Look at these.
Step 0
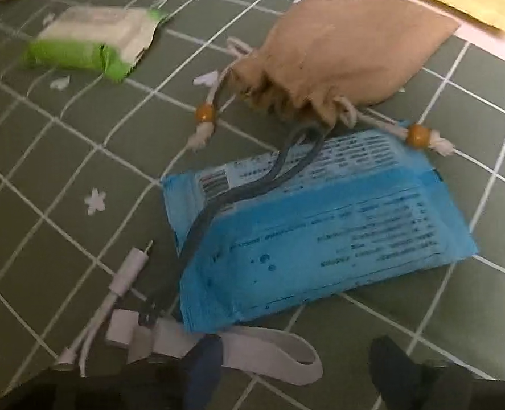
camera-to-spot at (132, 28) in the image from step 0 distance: 257 mm.
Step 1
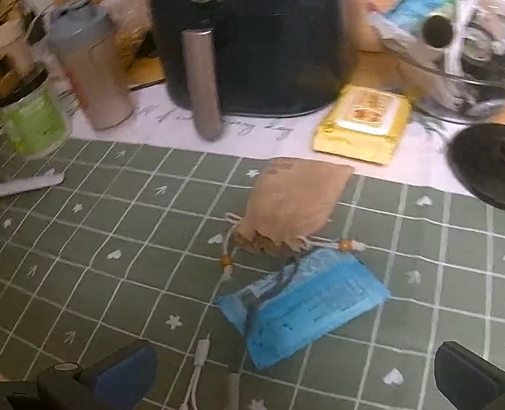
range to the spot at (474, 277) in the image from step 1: 348 mm.
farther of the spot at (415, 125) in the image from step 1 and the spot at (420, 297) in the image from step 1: The spot at (415, 125) in the image from step 1.
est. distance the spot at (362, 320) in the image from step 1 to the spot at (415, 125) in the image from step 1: 286 mm.
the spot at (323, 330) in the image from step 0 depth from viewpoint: 170 mm.
